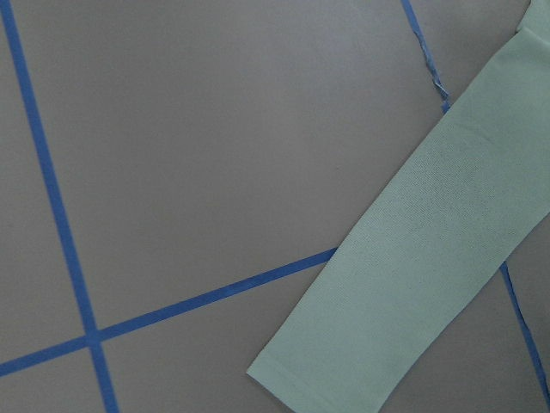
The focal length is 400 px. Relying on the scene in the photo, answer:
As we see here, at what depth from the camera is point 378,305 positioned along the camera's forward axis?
1.280ft

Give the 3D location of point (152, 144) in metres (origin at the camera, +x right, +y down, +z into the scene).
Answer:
(-0.114, -0.060, 0.371)

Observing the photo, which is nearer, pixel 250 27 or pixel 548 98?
pixel 250 27

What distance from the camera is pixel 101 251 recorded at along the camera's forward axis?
35.0 cm

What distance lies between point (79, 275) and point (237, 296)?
5.43 inches

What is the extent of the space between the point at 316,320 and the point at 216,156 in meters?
0.182

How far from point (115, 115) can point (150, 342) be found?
0.676 ft

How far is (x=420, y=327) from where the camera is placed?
1.300 ft

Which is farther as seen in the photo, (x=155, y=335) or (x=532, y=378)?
(x=532, y=378)

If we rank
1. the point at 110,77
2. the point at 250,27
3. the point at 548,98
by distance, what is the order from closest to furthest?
the point at 110,77 → the point at 250,27 → the point at 548,98

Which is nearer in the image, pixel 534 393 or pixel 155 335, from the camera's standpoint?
pixel 155 335

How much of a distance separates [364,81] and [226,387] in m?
0.331

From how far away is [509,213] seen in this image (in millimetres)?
434

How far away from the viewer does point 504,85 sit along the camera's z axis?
0.456m

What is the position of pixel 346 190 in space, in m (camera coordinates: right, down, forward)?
(0.072, -0.018, 0.403)

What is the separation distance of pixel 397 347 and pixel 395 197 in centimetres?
14.8

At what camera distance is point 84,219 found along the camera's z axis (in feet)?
1.150

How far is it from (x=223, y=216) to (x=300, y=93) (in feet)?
0.486

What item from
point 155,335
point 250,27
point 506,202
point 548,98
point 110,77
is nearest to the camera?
point 155,335

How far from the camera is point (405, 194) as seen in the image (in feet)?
1.355

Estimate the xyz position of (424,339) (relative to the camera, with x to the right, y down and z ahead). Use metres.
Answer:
(0.148, 0.129, 0.396)

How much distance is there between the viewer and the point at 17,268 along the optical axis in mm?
335

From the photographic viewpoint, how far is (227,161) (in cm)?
38.3
